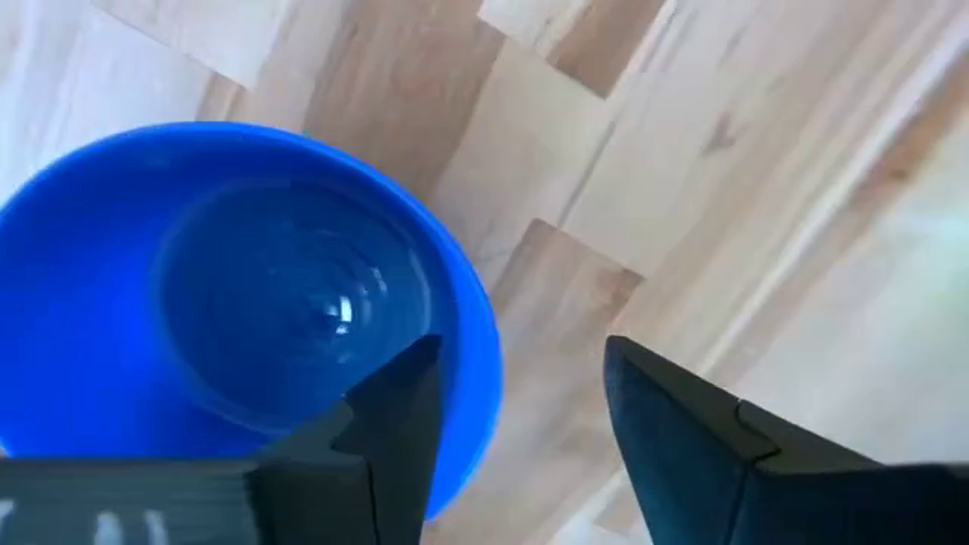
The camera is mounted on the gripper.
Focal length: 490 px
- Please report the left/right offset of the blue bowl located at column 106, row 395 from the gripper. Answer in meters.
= 0.11 to the left
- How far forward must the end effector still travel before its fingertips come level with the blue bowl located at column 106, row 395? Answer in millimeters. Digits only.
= 9
